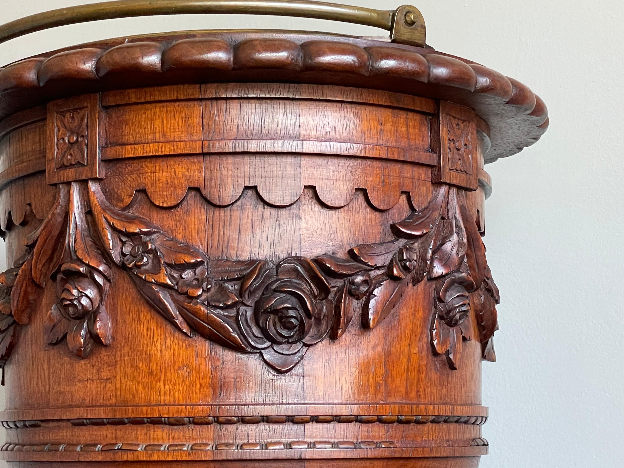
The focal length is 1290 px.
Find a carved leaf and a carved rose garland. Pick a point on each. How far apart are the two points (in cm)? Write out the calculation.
Carved leaf: pixel (51, 239), depth ≈ 67.3 cm
Carved rose garland: pixel (244, 286), depth ≈ 64.3 cm
Gap in the image plane ≈ 10.4 cm
Depth gap = 67.3 - 64.3 = 3.0 cm
Distance = sqrt(gap in the image plane^2 + depth gap^2) = sqrt(10.4^2 + 3.0^2) = 10.8 cm
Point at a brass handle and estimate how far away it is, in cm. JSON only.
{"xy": [170, 6], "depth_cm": 66.7}
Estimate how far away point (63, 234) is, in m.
0.672
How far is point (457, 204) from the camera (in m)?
0.703
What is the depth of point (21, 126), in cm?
70.9
